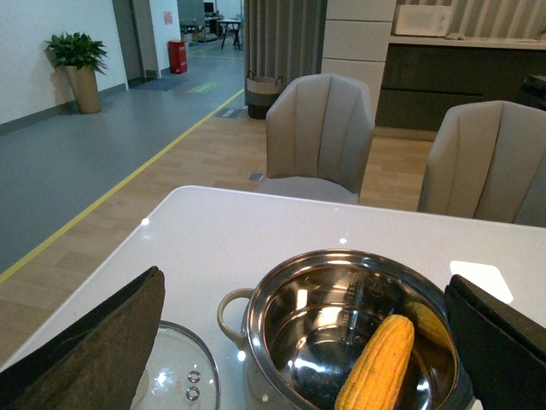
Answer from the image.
Determine the axial distance between the fingertips and the open pot at column 353, row 333.
(A) 0.403 m
(B) 0.234 m
(C) 0.135 m
(D) 0.078 m
(B) 0.234 m

Distance and direction, both horizontal and vertical, from the gripper's aim to the open pot at column 353, row 333?
(A) 0.100 m to the right, 0.301 m up
(B) 0.100 m to the left, 0.301 m up
(C) 0.100 m to the right, 0.301 m down
(D) 0.100 m to the left, 0.301 m down
(C) 0.100 m to the right, 0.301 m down

Need to align with the corn at column 378, row 363: what's my horizontal and vertical correction?
(A) 0.095 m to the left, 0.228 m down
(B) 0.095 m to the right, 0.228 m up
(C) 0.095 m to the right, 0.228 m down
(D) 0.095 m to the left, 0.228 m up
(C) 0.095 m to the right, 0.228 m down

